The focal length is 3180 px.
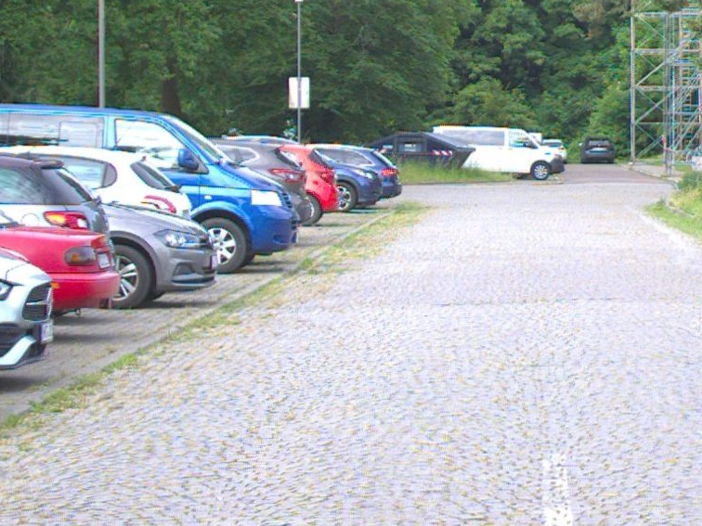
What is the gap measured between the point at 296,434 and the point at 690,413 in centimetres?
242

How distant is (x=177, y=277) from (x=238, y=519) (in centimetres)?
1662

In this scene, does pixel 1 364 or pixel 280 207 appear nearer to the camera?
pixel 1 364

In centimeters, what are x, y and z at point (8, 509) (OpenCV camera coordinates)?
(-150, 108, 1416)

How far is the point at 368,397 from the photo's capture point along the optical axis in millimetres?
19289

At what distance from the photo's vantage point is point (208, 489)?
14.5 m

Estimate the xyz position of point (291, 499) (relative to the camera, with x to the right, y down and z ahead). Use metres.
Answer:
(-0.26, 1.02, 13.94)

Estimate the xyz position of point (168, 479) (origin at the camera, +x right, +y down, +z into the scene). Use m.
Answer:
(-0.85, 1.00, 14.96)

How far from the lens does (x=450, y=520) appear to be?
1307 centimetres

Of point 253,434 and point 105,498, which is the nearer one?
point 105,498

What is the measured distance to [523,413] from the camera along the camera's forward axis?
17972 millimetres

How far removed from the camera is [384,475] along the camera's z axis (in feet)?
48.5

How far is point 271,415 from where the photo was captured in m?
18.3

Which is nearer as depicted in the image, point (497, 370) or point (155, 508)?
point (155, 508)

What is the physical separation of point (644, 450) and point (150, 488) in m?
2.75

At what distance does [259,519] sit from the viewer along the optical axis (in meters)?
13.3

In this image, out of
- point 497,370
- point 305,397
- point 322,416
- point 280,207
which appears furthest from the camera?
point 280,207

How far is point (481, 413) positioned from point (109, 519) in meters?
5.00

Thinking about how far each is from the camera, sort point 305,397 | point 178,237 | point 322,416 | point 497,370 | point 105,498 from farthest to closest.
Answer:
point 178,237
point 497,370
point 305,397
point 322,416
point 105,498

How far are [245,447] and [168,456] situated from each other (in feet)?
1.79

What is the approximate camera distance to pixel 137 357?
23.7 metres

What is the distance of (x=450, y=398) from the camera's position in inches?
758

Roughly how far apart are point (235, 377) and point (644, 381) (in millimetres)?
3028
